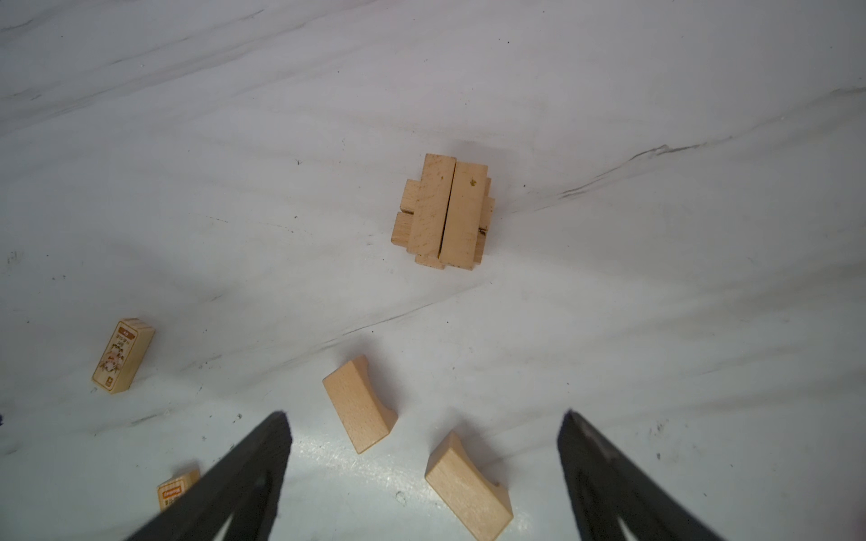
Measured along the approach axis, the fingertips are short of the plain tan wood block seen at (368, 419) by 92 mm.
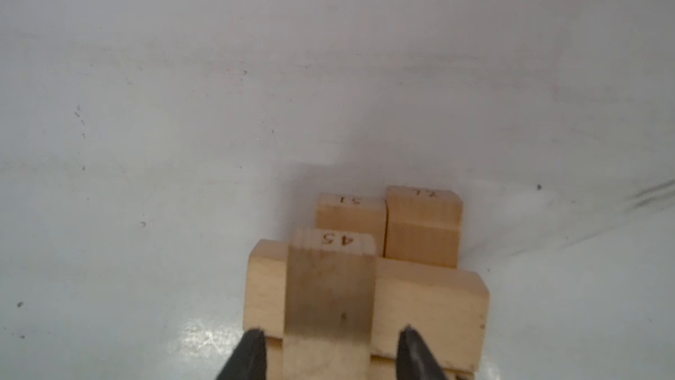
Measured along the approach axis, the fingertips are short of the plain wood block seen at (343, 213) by 43 mm.
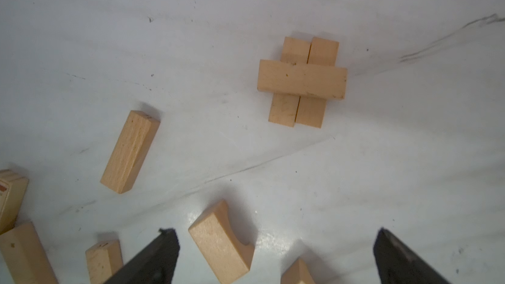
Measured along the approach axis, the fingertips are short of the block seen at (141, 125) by 115 mm.
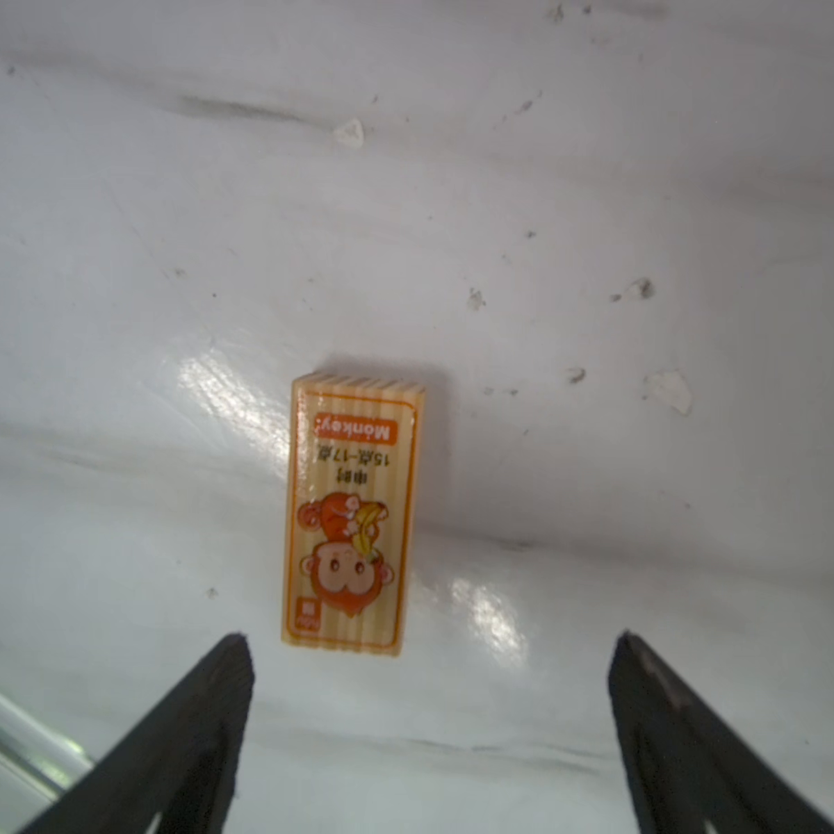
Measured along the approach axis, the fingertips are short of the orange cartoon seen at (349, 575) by 18 mm.
